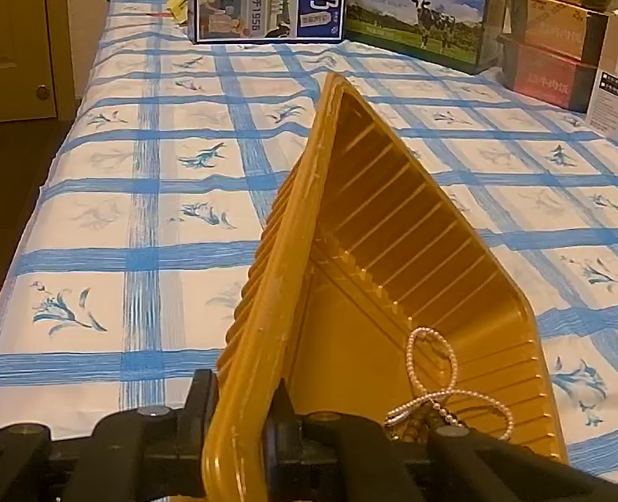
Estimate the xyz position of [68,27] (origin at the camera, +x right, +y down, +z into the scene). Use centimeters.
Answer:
(-76.2, -72.6, 168.6)

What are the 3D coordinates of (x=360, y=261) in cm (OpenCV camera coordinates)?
(3.0, 0.6, 34.0)

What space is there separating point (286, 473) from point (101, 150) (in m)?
0.545

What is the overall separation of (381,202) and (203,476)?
251mm

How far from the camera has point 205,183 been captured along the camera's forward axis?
1.768 feet

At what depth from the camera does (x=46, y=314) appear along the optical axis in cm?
36.5

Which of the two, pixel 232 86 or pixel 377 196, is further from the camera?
pixel 232 86

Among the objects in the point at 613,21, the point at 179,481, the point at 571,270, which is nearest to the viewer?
the point at 179,481

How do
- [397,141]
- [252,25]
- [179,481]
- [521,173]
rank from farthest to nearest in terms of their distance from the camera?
[252,25] → [521,173] → [397,141] → [179,481]

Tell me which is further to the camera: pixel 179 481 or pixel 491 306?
pixel 491 306

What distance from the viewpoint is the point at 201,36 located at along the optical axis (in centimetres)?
96.4

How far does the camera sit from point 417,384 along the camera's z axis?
12.62 inches

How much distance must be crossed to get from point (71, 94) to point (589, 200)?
170.1 centimetres

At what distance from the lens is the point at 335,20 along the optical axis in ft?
3.357

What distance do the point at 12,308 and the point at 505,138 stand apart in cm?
60.8

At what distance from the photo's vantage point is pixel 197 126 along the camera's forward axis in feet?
2.150

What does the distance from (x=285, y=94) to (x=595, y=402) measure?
0.568m

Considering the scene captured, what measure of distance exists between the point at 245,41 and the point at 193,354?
30.40 inches

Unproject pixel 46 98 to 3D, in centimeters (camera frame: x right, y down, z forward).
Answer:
(-87.5, -51.8, 179.3)

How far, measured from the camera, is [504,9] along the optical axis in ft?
3.069

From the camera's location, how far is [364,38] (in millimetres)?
1049

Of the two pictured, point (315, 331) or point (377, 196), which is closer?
point (315, 331)

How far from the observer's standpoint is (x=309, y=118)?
69.4 cm
